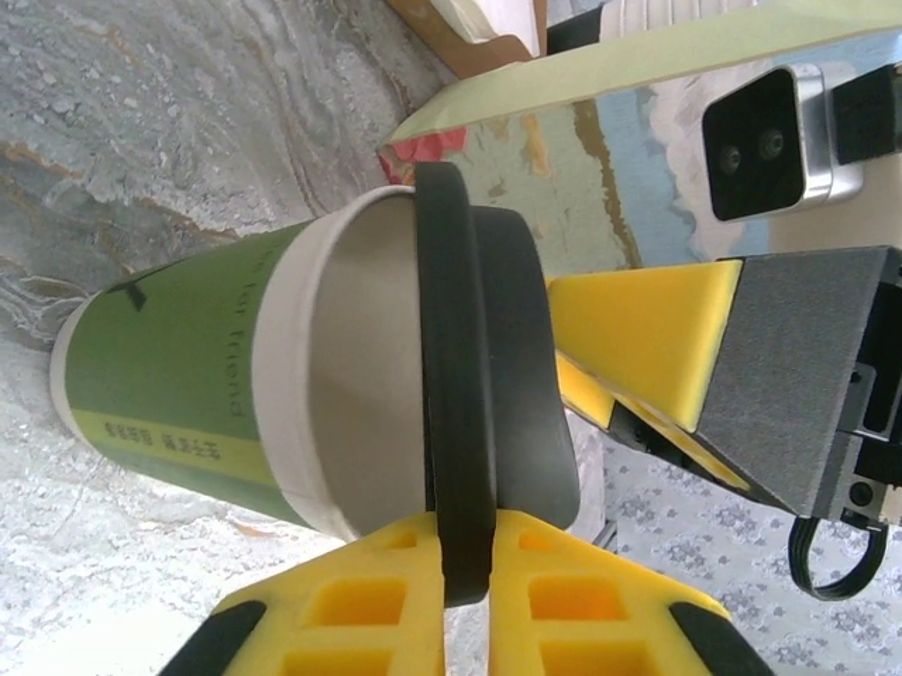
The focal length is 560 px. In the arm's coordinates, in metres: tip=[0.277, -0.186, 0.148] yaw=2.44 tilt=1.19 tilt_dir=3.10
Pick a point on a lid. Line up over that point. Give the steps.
Lid: pixel (465, 366)
Going straight down, the gripper lands at: (37, 496)
Gap right in the picture ≈ -0.019 m (measured parallel to the ground, though from here the point appears right of the landing spot)
Gap up in the picture ≈ 0.029 m
Picture right, in the arm's axes = (cos(yaw), sin(yaw)) = (cos(2.44), sin(2.44)) = (-0.764, 0.645)
Picture up, in the arm's axes = (-sin(yaw), cos(yaw)) = (-0.645, -0.764)
Move = gap right × picture right + gap up × picture up = -0.019 × (-0.764, 0.645) + 0.029 × (-0.645, -0.764) = (-0.004, -0.034) m
New position = tip + move = (0.277, -0.186) + (-0.004, -0.034) = (0.273, -0.220) m
Length of the move = √((-0.004)² + (-0.034)²) = 0.034 m
Lined up before the move (within 0.02 m)? 0.034 ≥ 0.02, so no
